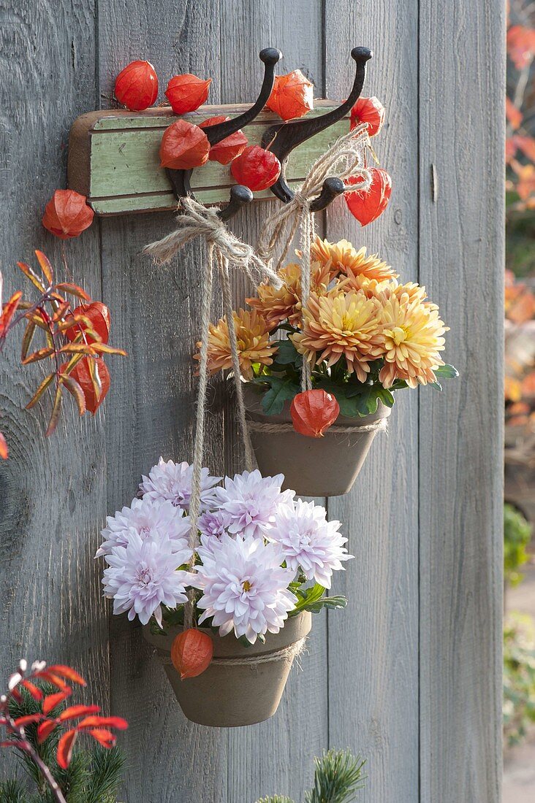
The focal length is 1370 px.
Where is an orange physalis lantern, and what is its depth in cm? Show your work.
Pixel: (370, 198)
Endpoints: (357, 218), (385, 170)
Span in the image = √((385 - 357)² + (218 - 170)²) = 56 px
Actual span ≈ 5.4 cm
Depth = focal length × actual span / span in the image = 1370 × 5.4 / 56 = 132.1 cm
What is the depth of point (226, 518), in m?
1.158
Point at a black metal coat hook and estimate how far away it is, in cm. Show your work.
Pixel: (226, 131)
Endpoints: (178, 200), (277, 50)
Span in the image = √((277 - 178)² + (200 - 50)²) = 180 px
Actual span ≈ 15.1 cm
Depth = focal length × actual span / span in the image = 1370 × 15.1 / 180 = 114.9 cm
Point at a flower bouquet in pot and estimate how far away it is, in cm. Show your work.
Pixel: (222, 584)
Endpoints: (186, 463), (258, 721)
Span in the image = √((258 - 186)² + (721 - 463)²) = 268 px
Actual span ≈ 22.3 cm
Depth = focal length × actual span / span in the image = 1370 × 22.3 / 268 = 114.0 cm
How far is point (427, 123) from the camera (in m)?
1.511
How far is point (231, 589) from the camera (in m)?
1.089
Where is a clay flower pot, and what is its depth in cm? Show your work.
Pixel: (234, 675)
Endpoints: (174, 691), (308, 634)
Span in the image = √((308 - 174)² + (691 - 634)²) = 146 px
Actual span ≈ 12.4 cm
Depth = focal length × actual span / span in the image = 1370 × 12.4 / 146 = 116.4 cm
